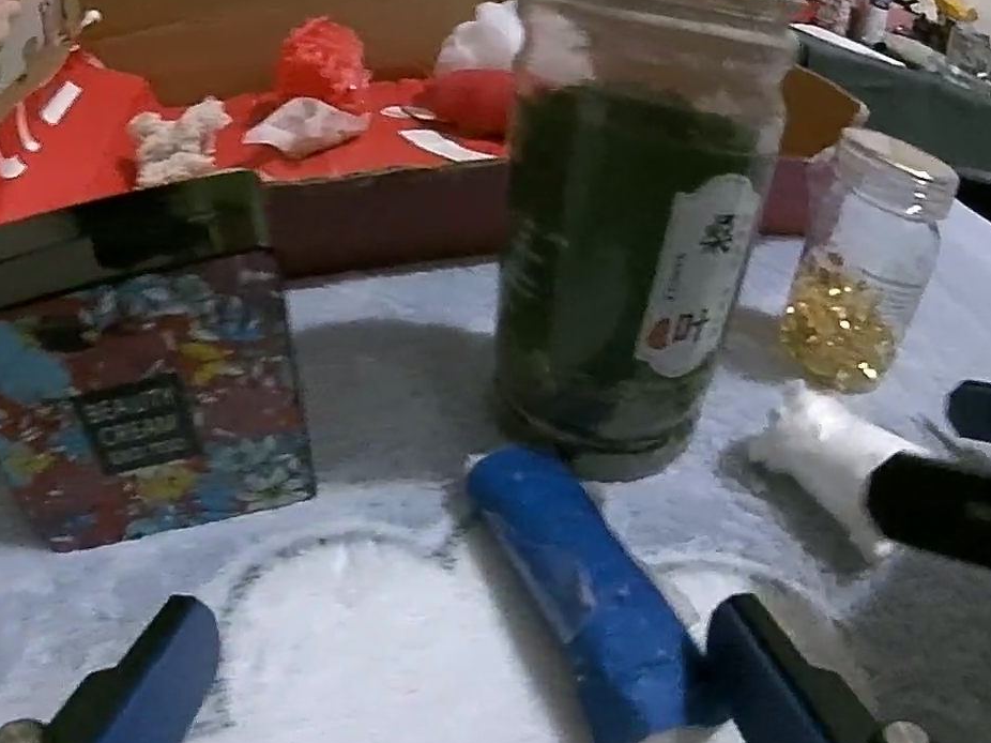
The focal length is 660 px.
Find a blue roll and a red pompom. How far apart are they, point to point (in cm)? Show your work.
Blue roll: at (646, 699), depth ~ 9.9 cm
Red pompom: at (319, 61), depth ~ 29.0 cm
Offset in the image plane ~ 24.9 cm
Depth offset = 29.0 - 9.9 = 19.1 cm
Distance = sqrt(offset in the image plane**2 + depth offset**2) = sqrt(24.9**2 + 19.1**2) = 31.4 cm
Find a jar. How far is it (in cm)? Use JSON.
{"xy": [658, 13], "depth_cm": 8.8}
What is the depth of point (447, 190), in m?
0.20
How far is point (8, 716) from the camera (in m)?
0.10
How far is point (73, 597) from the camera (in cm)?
12.1
